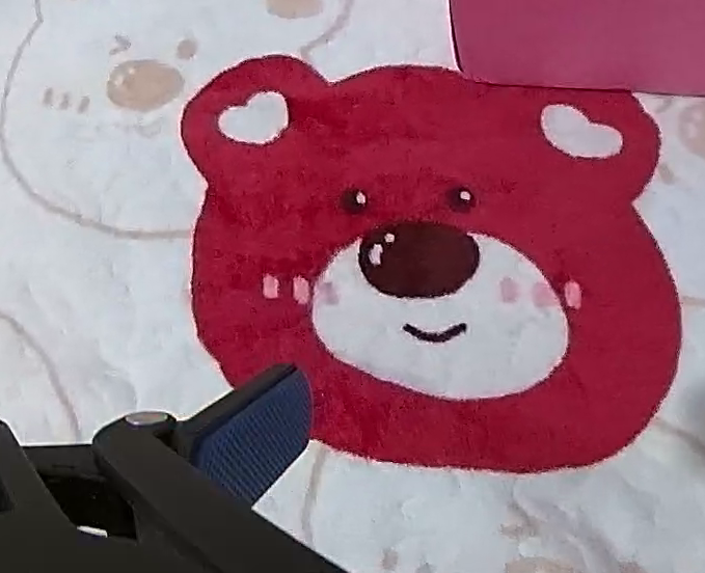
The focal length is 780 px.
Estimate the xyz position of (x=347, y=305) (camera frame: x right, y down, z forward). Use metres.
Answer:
(-0.003, 0.009, 0.357)

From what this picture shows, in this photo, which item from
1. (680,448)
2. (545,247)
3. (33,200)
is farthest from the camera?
(33,200)

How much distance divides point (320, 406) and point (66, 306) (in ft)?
0.491

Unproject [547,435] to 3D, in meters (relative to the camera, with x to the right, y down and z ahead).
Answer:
(0.080, 0.064, 0.317)

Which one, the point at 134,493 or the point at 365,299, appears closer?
the point at 134,493

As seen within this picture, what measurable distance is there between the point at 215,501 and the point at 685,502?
0.866ft

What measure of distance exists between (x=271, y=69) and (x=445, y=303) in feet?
0.539

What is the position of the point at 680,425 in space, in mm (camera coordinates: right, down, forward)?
(136, 62, 306)

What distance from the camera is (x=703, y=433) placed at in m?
0.302

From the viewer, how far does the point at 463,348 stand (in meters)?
0.340

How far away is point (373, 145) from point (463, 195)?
0.175 ft

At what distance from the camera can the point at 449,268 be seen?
1.158 ft

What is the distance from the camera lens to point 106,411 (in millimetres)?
361

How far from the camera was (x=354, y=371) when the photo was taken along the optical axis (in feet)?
1.122

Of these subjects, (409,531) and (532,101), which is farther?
(532,101)

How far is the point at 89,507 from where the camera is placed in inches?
3.92

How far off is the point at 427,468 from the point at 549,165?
0.155 meters

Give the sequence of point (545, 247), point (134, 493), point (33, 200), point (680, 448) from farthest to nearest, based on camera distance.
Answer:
point (33, 200) > point (545, 247) > point (680, 448) > point (134, 493)

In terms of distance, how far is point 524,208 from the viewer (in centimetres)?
35.5

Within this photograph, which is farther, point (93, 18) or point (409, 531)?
point (93, 18)

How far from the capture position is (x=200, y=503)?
0.085 m

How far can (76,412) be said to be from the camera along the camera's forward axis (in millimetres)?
363

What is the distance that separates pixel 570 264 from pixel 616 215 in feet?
0.111
